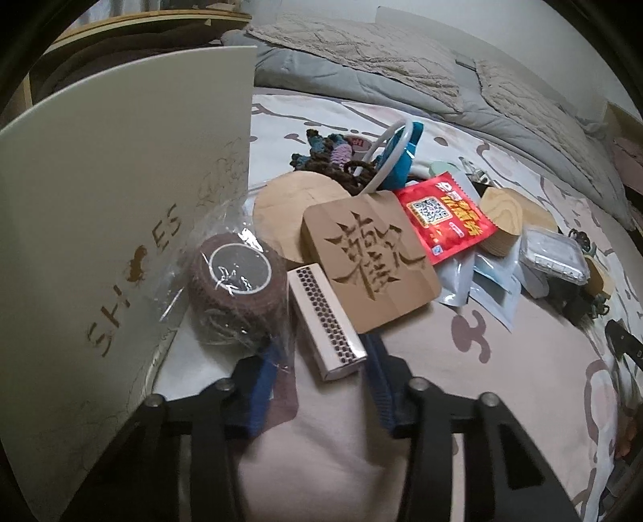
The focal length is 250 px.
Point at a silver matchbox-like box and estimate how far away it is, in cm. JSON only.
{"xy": [326, 321], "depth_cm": 10.6}
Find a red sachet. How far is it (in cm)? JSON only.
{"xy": [446, 217], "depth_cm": 14.9}
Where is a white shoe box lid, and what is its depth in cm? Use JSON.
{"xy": [121, 209], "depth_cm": 5.4}
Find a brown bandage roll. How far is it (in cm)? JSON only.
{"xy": [235, 281], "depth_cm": 9.3}
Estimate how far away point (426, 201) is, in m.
0.158
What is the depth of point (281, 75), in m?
0.515
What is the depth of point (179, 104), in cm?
6.2
